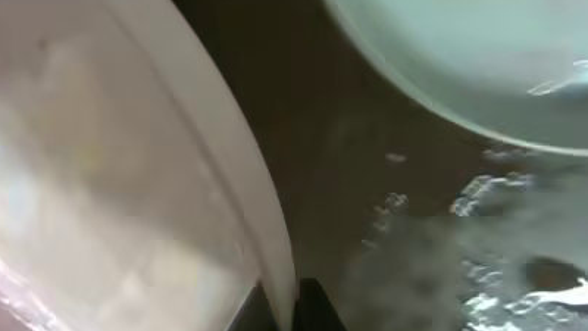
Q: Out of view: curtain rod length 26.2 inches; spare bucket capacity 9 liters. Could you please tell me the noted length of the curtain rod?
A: The curtain rod's noted length is 26.2 inches.
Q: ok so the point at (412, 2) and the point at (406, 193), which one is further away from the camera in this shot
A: The point at (406, 193)
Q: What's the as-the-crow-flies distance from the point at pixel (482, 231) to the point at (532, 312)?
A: 4.0 centimeters
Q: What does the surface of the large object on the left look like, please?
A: Smooth and shiny
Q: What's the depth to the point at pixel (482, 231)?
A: 17.9 centimeters
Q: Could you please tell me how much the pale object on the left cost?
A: I'm sorry, but its price can't be told from the photo.
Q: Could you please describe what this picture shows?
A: This blurry close-up shows a large pale, smooth, curved-edged object on the left and a pale greenish one with a rounded edge at the top right, over a dark, wet-looking area with bubbles or foam.
